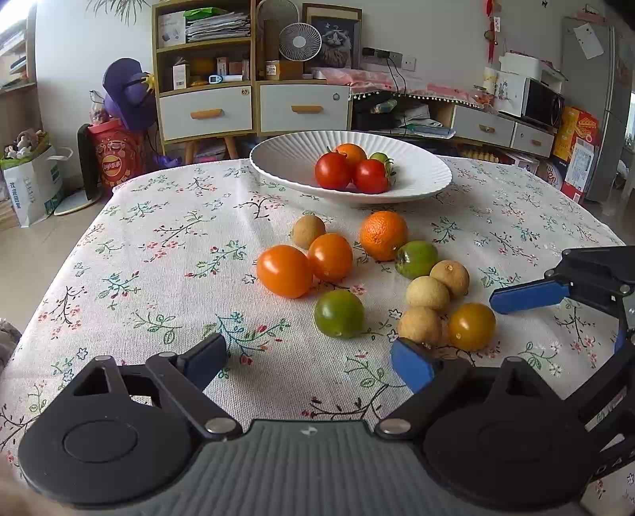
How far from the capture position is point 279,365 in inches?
5.69

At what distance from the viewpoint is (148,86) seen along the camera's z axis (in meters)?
0.856

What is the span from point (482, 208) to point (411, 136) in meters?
1.034

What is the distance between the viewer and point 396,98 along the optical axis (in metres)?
1.067

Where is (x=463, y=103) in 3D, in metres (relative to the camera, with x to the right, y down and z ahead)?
(0.732, -0.797, 1.090)

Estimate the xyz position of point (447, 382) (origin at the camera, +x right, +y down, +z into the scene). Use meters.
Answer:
(0.042, 0.033, 0.078)

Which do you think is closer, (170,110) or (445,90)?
(170,110)

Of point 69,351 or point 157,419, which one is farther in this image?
point 69,351

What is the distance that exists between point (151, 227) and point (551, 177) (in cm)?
224.6

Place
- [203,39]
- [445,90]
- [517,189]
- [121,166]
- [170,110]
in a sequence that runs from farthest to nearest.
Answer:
[445,90] > [121,166] > [170,110] > [203,39] > [517,189]

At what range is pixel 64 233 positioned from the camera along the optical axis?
2.792 ft

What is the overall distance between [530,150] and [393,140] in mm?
1666

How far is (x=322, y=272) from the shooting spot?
0.185m

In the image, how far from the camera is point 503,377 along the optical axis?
0.241 feet

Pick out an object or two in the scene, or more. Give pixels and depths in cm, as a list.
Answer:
- yellow tomato (472,326): 14.1 cm
- fan (300,41): 93.4 cm
- floral tablecloth (159,254): 21.6 cm
- mandarin (383,235): 19.7 cm
- white ribbed bowl (421,166): 29.7 cm

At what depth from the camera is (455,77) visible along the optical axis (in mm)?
1231

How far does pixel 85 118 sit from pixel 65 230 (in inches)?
23.32

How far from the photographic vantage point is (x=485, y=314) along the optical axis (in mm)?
143
